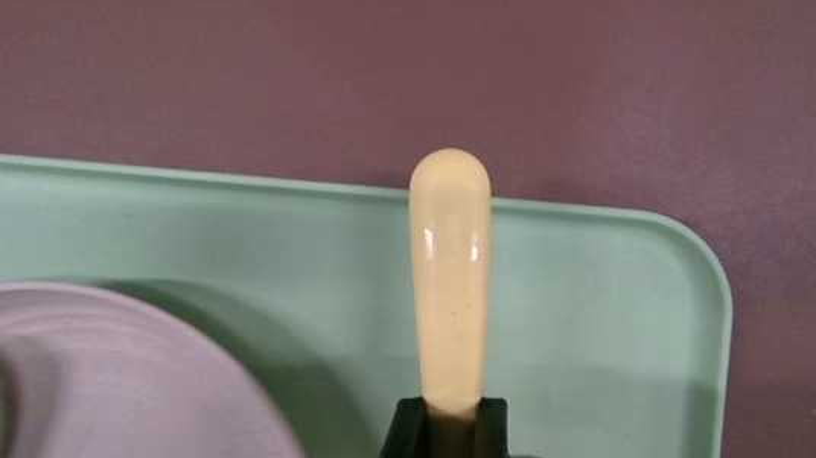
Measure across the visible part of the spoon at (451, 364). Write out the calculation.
Actual size ≈ 1.6 cm
Endpoints: (420, 364), (483, 364)
Size in the image = 483 - 420 = 63 px
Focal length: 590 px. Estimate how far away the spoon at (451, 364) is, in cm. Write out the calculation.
Depth = focal length · actual size / size in the image = 590 · 1.6 / 63 = 15.0 cm
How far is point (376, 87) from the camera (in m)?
0.218
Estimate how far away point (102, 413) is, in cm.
21.5
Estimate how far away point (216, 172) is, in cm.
21.9
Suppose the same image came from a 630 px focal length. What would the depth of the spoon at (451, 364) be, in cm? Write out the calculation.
Depth = focal length · actual size / size in the image = 630 · 1.6 / 63 = 16.0 cm
